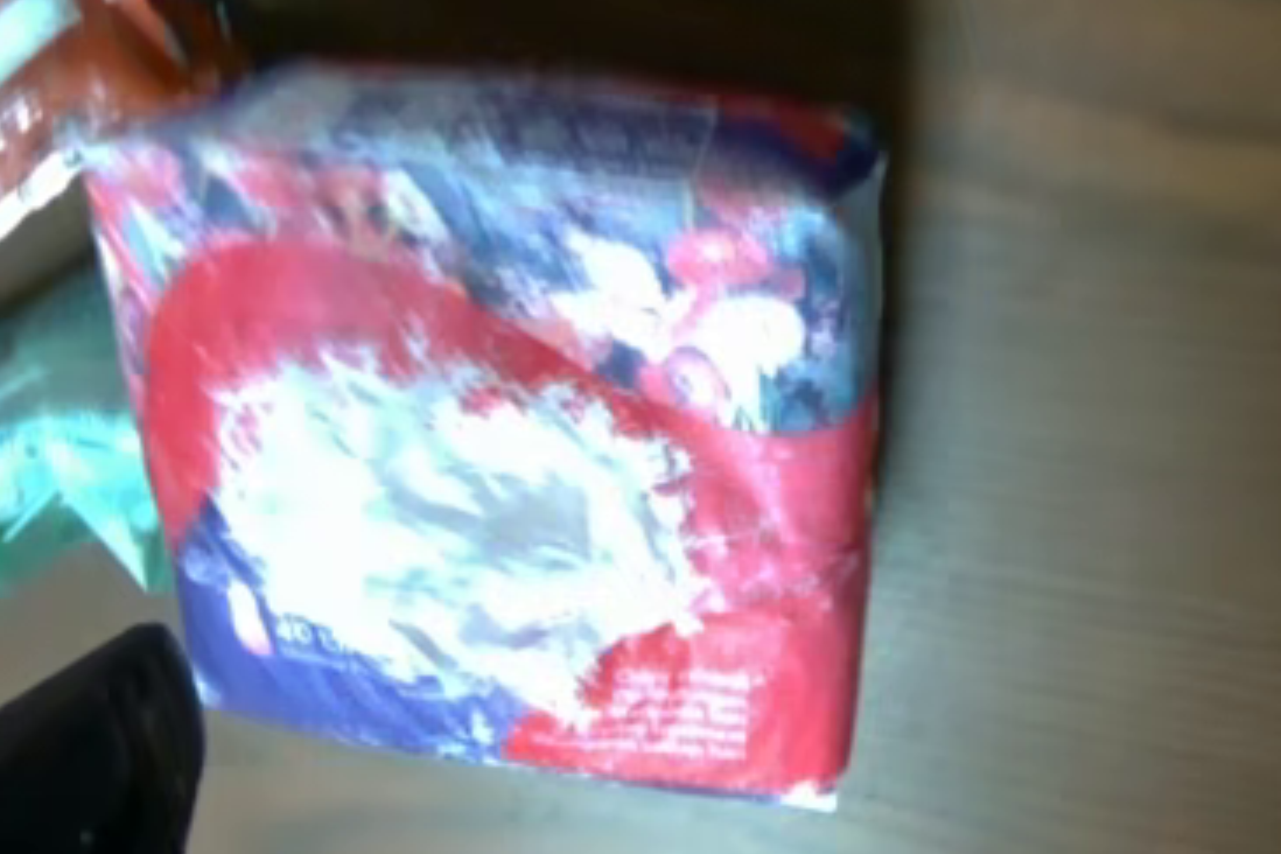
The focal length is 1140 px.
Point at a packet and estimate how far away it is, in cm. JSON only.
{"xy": [495, 295], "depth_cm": 17.3}
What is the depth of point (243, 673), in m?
0.202
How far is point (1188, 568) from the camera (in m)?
0.239
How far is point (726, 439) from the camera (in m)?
0.175
